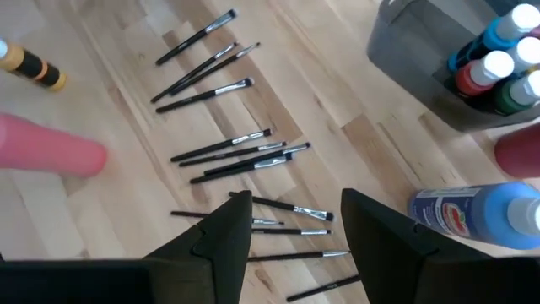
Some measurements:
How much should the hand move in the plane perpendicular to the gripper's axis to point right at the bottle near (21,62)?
The offset is 31.2cm to the left and 4.2cm up.
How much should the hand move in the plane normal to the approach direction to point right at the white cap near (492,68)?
In the gripper frame, pointing the fingers straight at the white cap near (492,68) calls for a shift of 19.2cm to the right and 4.0cm up.
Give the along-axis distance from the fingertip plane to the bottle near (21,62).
It's 24.0cm.
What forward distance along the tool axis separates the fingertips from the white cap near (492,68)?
That'd be 17.0cm.
